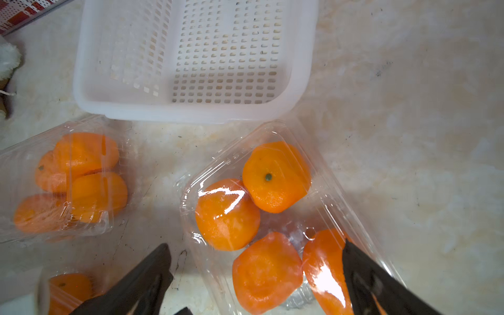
Query: How much jaw opening does the orange @ 277,178 require?
Result: about 6.9 centimeters
Query: Quick check: the small round bright-orange fruit @ 228,214 wider than 10 centimeters?
Result: no
Query: I'd like the distance from the camera to the small round bright-orange fruit @ 228,214.
Result: about 19.0 centimeters
Query: Camera distance of the white basket?
Result: about 28.5 centimeters
Query: Which is the far one, the orange @ 277,178 or the container @ 323,211?
Result: the container
